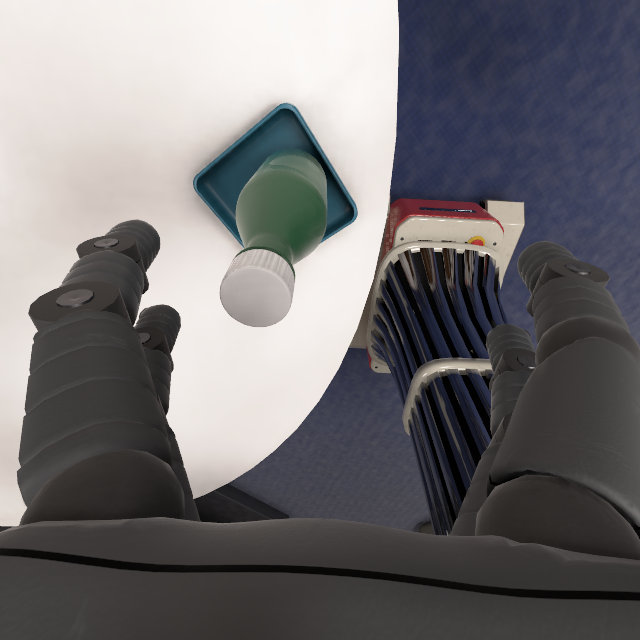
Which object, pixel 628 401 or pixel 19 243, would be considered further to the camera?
pixel 19 243

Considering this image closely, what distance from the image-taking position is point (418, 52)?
825 millimetres

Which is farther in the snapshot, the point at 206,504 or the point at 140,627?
the point at 206,504

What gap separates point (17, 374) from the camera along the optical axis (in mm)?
412

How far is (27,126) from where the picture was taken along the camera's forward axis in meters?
0.259

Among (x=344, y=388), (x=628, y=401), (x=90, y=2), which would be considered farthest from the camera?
(x=344, y=388)

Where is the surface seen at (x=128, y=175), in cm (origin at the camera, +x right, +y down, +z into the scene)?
(-15.8, -11.9, 27.8)

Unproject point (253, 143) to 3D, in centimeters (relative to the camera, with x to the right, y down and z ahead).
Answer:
(-5.1, -13.7, 26.0)

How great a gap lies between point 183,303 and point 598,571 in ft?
1.185

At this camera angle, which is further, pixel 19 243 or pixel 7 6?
pixel 19 243

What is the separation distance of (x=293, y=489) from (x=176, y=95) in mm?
2101

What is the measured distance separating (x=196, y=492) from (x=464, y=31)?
1.147 meters

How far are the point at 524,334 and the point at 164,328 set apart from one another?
14.4 cm

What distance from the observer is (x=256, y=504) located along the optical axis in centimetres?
202.7

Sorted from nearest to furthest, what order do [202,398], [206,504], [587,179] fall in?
[202,398] → [587,179] → [206,504]

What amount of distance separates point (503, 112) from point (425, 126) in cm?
20.3

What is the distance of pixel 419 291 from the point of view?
31.35 inches

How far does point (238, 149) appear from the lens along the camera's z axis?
0.262 m

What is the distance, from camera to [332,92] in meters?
0.243

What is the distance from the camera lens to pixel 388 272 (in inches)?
34.12

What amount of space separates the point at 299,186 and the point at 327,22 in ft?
0.424

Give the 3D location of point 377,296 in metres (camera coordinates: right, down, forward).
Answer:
(0.158, -0.065, 0.927)

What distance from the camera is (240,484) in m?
1.968
